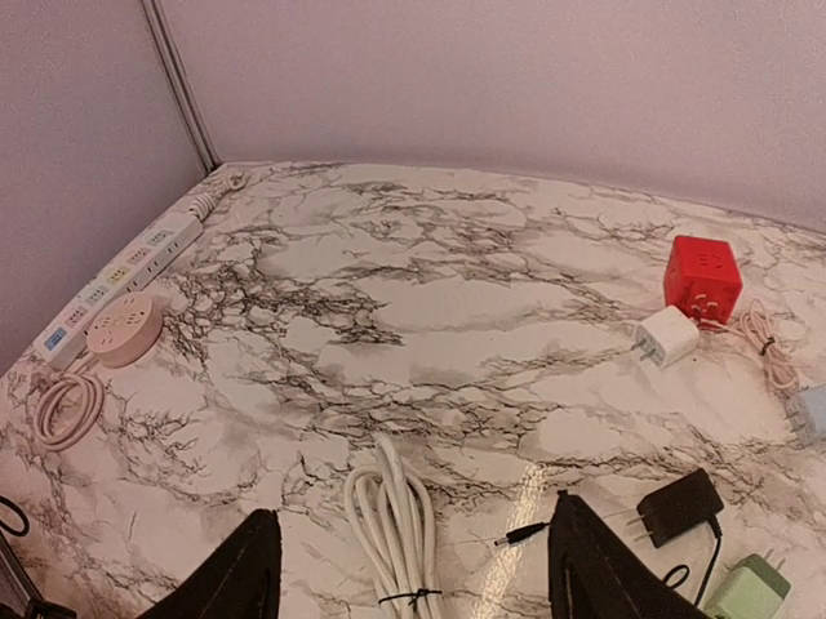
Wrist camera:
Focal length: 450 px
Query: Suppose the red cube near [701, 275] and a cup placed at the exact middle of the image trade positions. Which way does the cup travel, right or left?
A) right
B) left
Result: A) right
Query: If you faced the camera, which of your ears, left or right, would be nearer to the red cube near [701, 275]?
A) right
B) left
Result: B) left
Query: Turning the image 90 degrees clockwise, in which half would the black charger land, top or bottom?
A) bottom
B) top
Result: A) bottom
